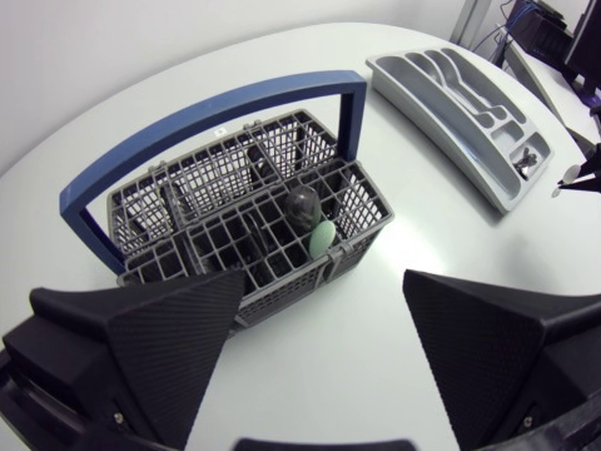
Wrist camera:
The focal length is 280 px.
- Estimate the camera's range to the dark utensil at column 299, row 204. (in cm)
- Measured from the camera, the dark utensil at column 299, row 204 is 20.2 centimetres away.
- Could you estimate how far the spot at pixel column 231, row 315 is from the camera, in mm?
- Measured from the camera, the spot at pixel column 231, row 315 is 97 millimetres away.
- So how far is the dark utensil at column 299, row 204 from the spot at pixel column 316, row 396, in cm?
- Measured point to point, the dark utensil at column 299, row 204 and the spot at pixel column 316, row 396 are 20.3 centimetres apart.
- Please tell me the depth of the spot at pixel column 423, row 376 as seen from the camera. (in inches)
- Seen from the camera, the spot at pixel column 423, row 376 lies at a depth of 10.5 inches.
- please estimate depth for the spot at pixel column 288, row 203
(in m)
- From where the picture was taken, the spot at pixel column 288, row 203 is about 0.206 metres away.
